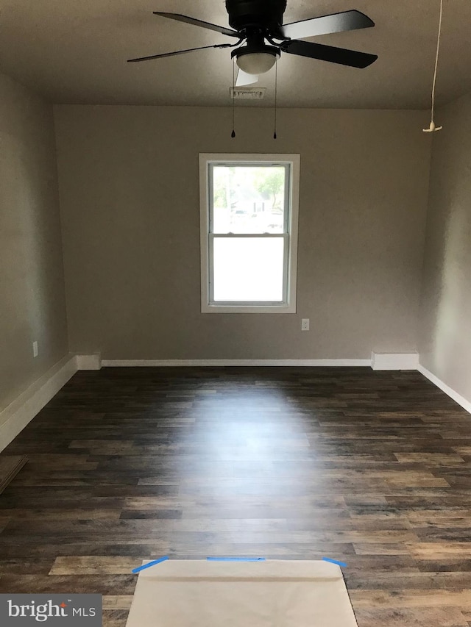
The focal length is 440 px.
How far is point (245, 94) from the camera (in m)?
3.506
